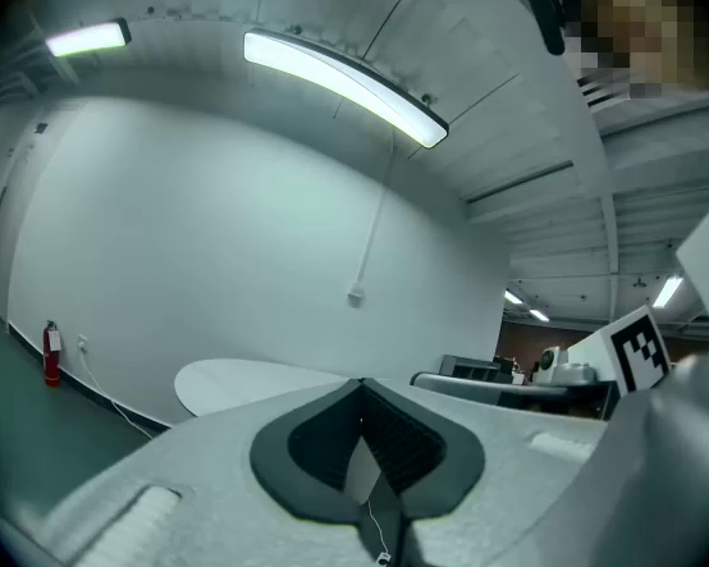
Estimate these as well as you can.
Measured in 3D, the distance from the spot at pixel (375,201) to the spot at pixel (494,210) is 113.6 cm.
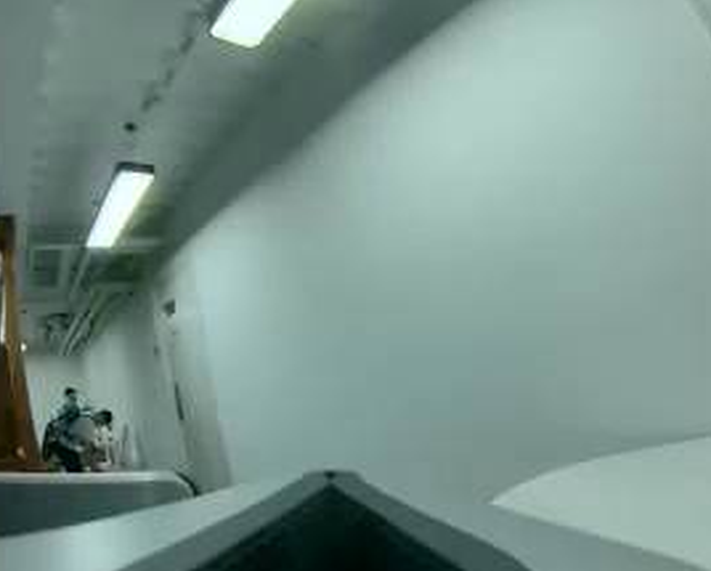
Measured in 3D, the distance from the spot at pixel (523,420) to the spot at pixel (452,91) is 106.6 cm.
